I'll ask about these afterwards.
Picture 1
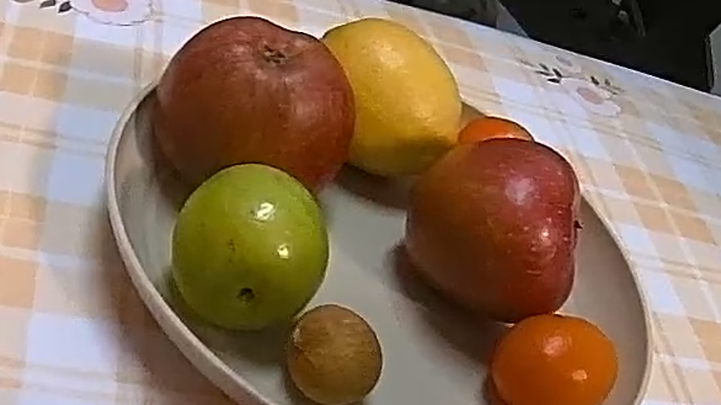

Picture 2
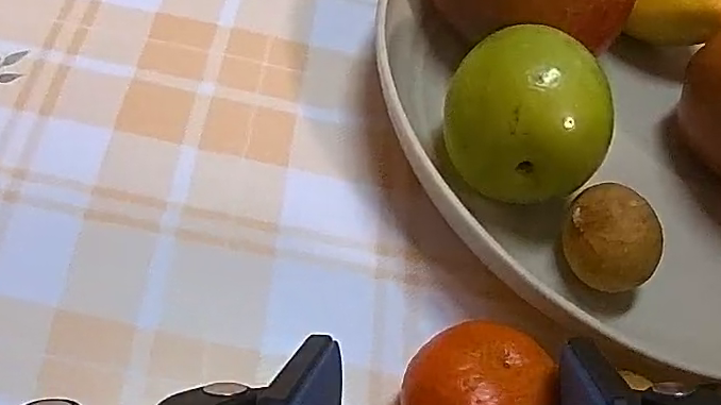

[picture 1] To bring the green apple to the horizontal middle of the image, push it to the right.
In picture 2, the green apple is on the right.
